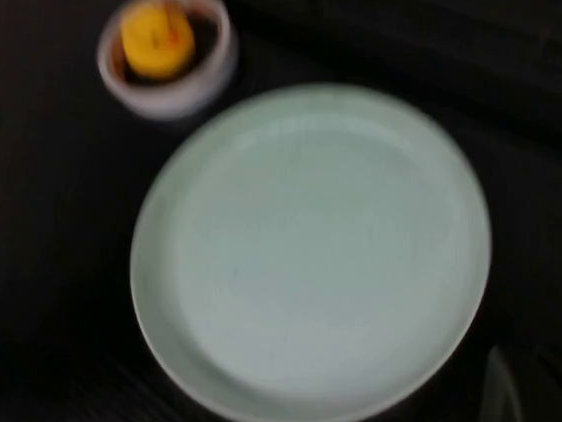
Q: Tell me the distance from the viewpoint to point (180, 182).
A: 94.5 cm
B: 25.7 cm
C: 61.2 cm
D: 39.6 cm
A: D
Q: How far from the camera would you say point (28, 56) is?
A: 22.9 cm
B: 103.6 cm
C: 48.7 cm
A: C
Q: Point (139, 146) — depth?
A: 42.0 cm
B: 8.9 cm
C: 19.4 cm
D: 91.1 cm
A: A
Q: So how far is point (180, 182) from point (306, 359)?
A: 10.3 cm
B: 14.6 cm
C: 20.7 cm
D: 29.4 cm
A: B
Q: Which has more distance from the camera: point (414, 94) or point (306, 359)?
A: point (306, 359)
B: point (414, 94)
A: B
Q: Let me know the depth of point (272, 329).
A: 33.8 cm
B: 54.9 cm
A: A
